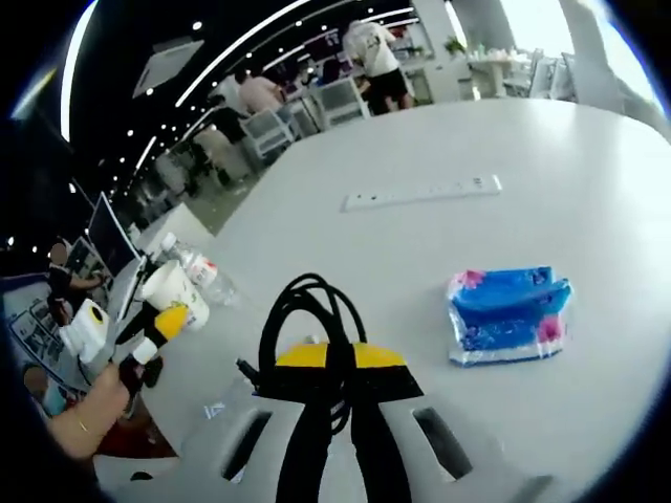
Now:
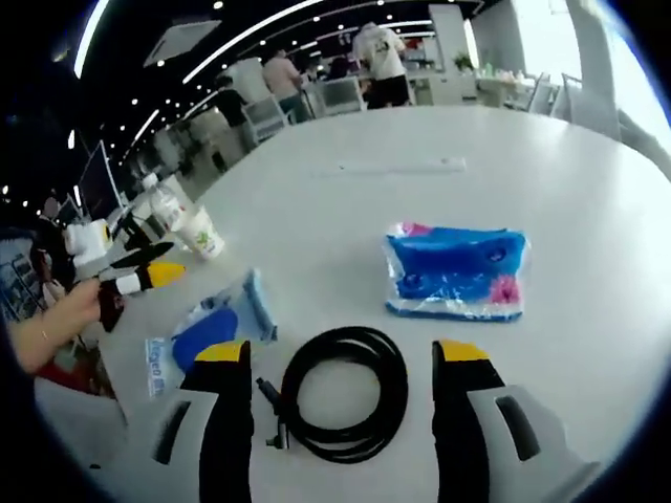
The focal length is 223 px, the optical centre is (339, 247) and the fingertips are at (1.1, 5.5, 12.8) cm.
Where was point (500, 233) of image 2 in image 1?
[545, 278]
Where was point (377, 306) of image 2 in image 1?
[440, 360]
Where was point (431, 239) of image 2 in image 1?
[486, 290]
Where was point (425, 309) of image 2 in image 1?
[484, 359]
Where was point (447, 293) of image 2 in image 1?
[502, 341]
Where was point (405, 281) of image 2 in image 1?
[467, 336]
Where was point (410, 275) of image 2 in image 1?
[470, 328]
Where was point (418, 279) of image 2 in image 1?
[477, 331]
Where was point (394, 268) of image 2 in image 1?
[459, 328]
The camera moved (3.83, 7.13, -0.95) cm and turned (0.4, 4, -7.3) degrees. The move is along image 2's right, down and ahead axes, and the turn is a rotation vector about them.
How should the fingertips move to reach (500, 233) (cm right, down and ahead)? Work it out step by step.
In image 1: (545, 278)
Lens distortion: too large to triangulate
Estimated depth ≈ 15.7 cm
Right of the camera ≈ 14.0 cm
Down from the camera ≈ -1.2 cm
Offset = (right, down, depth) − fingertips = (14.0, -1.2, 15.7) − (1.1, 5.5, 12.8) = (12.9, -6.7, 2.9) cm
Between the fingers? no
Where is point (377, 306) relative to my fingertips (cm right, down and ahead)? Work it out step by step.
In image 1: (440, 360)
Lens distortion: too large to triangulate
Estimated depth ≈ 19.9 cm
Right of the camera ≈ 3.5 cm
Down from the camera ≈ 5.5 cm
Offset = (right, down, depth) − fingertips = (3.5, 5.5, 19.9) − (1.1, 5.5, 12.8) = (2.4, 0.0, 7.1) cm
Between the fingers? no
